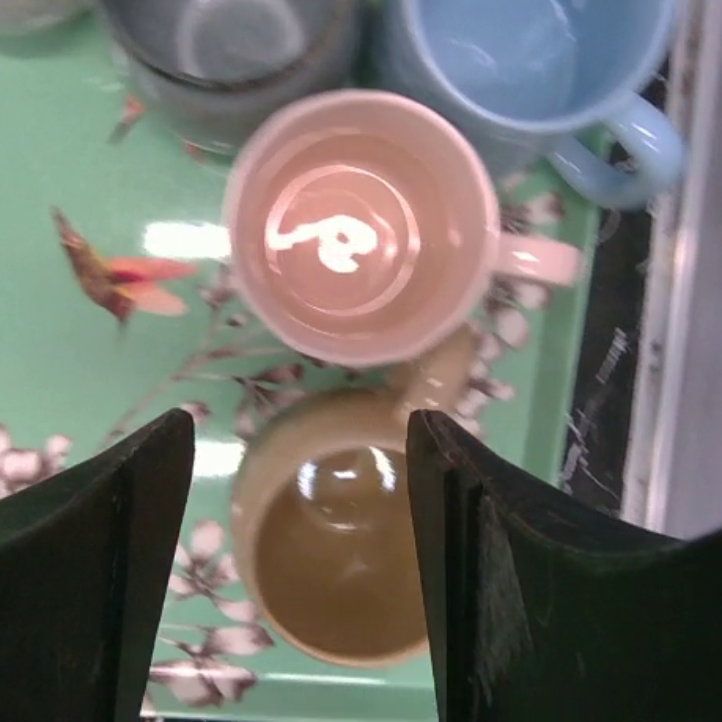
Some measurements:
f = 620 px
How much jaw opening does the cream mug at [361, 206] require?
roughly 90 mm
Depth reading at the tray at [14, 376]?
roughly 287 mm
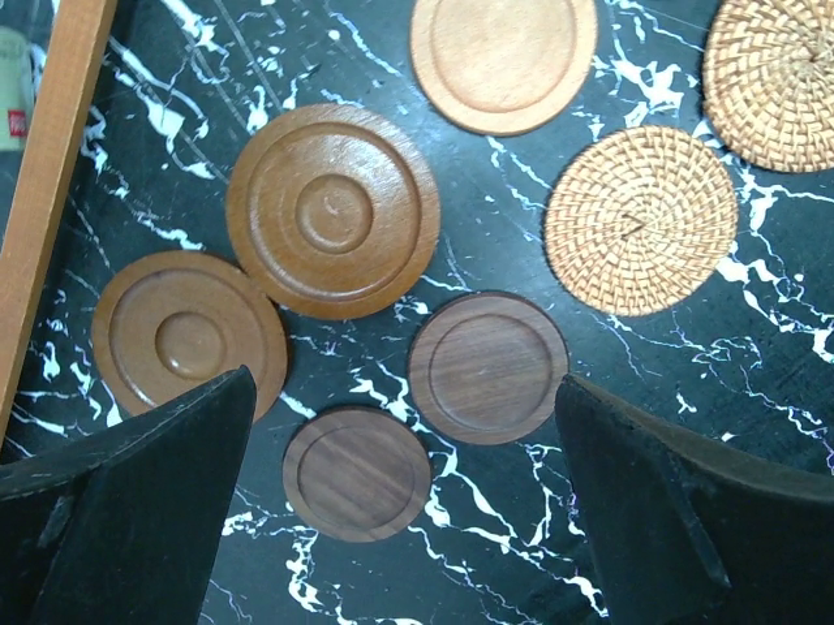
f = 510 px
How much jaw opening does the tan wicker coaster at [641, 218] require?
roughly 98 mm
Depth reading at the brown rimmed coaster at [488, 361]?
roughly 284 mm
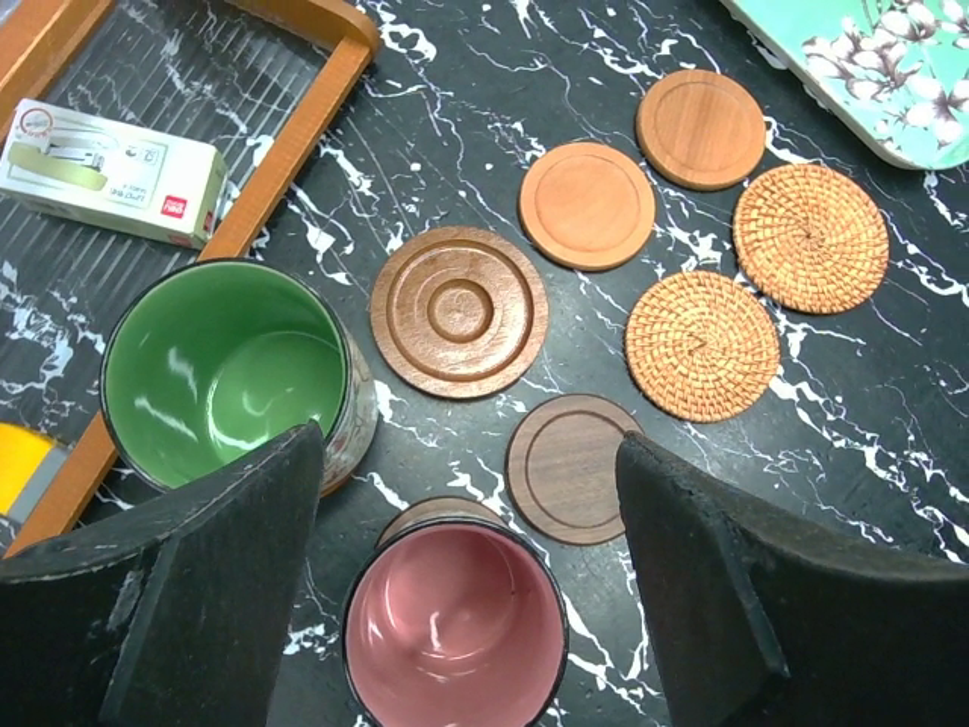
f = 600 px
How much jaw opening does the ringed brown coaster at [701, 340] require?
roughly 94 mm
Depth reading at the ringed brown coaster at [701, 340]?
roughly 374 mm
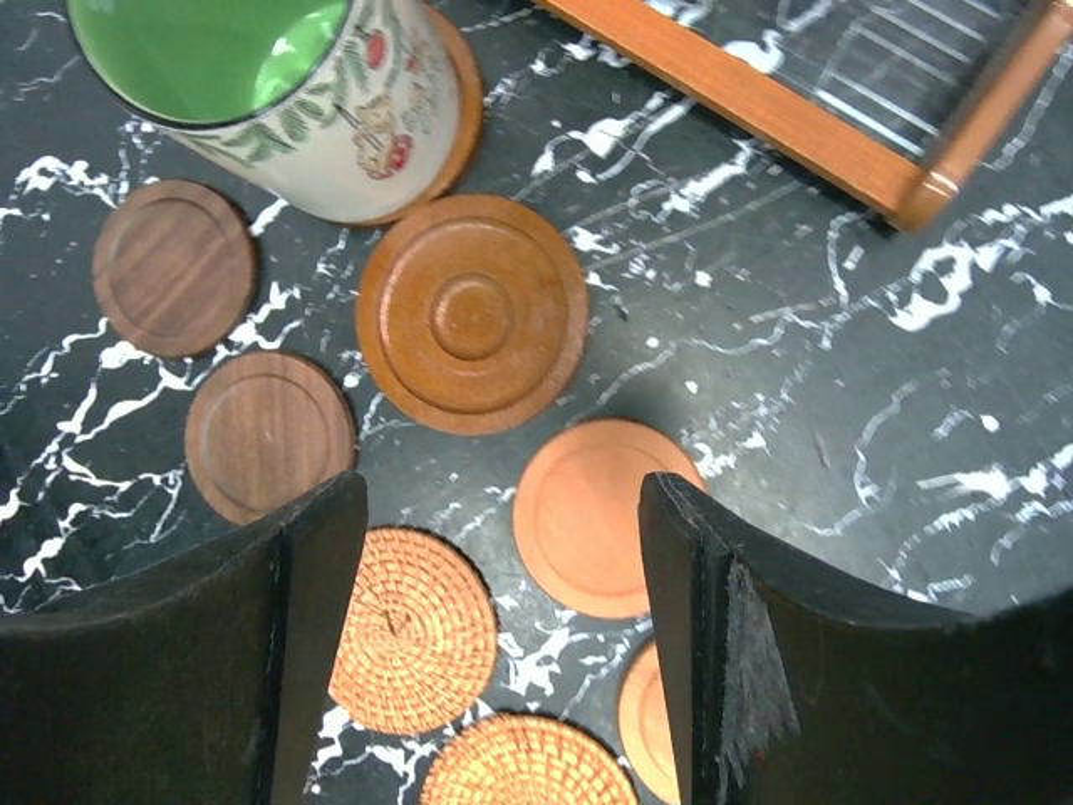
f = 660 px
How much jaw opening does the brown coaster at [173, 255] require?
roughly 88 mm
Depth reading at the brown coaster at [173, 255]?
roughly 329 mm
